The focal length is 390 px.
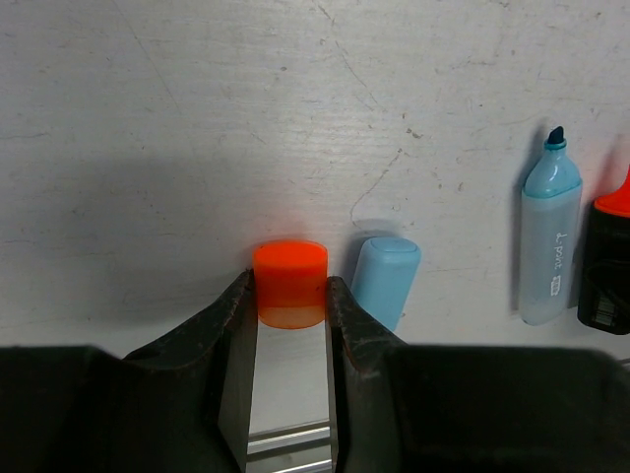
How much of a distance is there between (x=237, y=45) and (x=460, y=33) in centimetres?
7.1

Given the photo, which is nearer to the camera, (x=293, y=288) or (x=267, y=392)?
(x=293, y=288)

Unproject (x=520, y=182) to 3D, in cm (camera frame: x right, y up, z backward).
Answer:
(8.9, 2.4, -16.1)

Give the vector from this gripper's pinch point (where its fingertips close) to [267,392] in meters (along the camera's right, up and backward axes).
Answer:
(-0.014, -0.057, -0.037)

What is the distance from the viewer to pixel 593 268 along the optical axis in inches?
7.22

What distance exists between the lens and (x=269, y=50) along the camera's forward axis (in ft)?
0.365

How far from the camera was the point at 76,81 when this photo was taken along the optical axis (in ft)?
0.337

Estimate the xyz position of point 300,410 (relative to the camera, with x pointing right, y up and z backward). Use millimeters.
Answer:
(-4, -88, -200)

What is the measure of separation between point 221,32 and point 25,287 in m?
0.104

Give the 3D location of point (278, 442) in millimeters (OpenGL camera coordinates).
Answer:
(-18, -124, -235)

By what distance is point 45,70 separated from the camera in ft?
0.327

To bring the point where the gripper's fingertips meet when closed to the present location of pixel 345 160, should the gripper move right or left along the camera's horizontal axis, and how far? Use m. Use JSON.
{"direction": "right", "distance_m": 0.018}

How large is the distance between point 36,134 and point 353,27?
0.314 ft

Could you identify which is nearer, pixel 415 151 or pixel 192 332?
pixel 192 332

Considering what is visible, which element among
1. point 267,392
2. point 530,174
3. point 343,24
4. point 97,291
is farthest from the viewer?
point 267,392

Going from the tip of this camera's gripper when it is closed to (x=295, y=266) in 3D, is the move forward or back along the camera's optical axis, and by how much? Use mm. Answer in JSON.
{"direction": "back", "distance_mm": 21}

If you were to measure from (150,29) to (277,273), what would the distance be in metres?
0.079

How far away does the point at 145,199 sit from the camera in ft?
0.405

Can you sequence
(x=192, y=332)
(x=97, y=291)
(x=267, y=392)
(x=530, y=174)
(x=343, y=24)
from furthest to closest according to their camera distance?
(x=267, y=392)
(x=530, y=174)
(x=97, y=291)
(x=343, y=24)
(x=192, y=332)

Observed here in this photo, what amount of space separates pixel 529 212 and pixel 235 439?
141 mm

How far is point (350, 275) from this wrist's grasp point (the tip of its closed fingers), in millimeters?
27

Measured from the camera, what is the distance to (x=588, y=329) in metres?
0.233

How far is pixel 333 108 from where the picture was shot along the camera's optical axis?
4.91 inches

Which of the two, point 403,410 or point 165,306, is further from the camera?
point 165,306

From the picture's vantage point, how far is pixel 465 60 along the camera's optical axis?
0.419 feet

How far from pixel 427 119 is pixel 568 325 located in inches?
6.72

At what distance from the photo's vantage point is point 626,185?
0.557 feet
